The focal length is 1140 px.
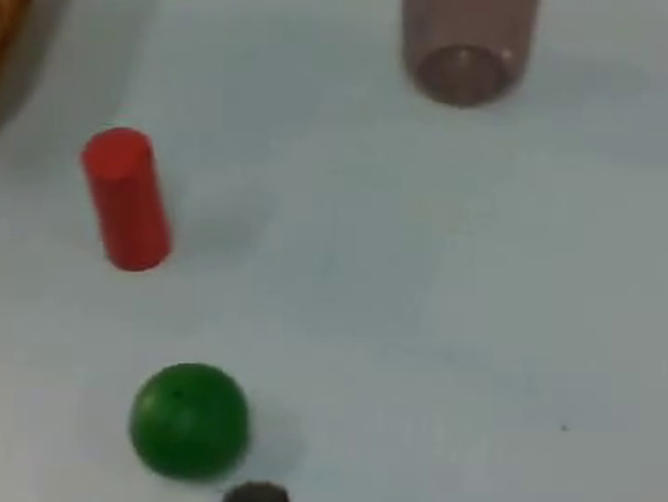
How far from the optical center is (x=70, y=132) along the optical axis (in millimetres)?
559

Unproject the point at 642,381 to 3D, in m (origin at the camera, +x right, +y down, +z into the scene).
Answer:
(0.122, 0.052, 0.453)

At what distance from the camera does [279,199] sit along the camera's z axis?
1.719 ft

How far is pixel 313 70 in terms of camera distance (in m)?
0.582

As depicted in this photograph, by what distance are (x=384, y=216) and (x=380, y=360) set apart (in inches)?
3.12

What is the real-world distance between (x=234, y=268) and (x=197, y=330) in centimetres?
3.6

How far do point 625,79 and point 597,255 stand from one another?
0.118 m

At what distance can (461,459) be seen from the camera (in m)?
0.433

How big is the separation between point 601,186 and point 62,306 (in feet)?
0.809

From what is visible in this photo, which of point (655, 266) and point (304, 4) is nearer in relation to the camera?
point (655, 266)

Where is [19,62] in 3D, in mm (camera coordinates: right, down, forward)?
(-162, -97, 593)

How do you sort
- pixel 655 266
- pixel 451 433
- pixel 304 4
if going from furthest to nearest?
pixel 304 4
pixel 655 266
pixel 451 433

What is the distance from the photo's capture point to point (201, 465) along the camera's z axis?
0.411 m

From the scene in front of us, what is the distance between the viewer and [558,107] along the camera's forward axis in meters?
0.557

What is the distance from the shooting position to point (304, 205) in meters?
0.521

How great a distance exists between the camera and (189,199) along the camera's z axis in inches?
20.71

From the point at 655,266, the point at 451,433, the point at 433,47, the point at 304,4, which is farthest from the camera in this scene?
the point at 304,4

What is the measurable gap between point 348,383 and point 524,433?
72mm

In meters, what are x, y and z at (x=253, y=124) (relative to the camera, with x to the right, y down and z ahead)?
(-0.039, -0.062, 0.557)

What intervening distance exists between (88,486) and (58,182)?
0.164 m

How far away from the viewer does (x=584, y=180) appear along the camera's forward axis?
0.525m

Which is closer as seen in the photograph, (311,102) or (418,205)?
(418,205)

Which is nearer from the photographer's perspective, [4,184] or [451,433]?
[451,433]
